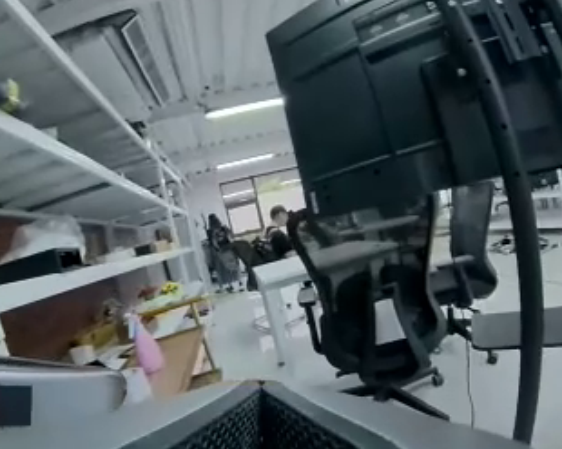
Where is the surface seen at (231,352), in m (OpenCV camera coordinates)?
(-0.420, 1.093, 2.172)

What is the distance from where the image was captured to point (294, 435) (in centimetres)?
8.2

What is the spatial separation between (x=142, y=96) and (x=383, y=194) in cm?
272.7

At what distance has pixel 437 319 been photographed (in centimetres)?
89.2

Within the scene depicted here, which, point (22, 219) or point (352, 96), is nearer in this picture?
point (352, 96)

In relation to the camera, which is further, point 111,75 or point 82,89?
point 111,75

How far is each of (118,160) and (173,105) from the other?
61.99 inches

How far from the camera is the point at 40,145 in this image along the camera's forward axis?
570 millimetres

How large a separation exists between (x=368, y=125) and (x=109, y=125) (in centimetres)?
148.2

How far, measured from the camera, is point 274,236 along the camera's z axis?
2577mm

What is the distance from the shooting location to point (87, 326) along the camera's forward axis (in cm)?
135.9

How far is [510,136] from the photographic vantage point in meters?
0.415

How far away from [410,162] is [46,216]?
1696mm

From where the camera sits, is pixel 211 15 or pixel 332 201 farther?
pixel 211 15

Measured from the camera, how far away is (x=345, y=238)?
2.959 feet

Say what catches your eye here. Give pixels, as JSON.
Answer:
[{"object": "stand", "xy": [526, 247]}]

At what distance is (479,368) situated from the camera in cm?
118.0

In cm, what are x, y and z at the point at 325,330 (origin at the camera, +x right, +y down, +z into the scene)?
(16.8, 39.3, 97.1)
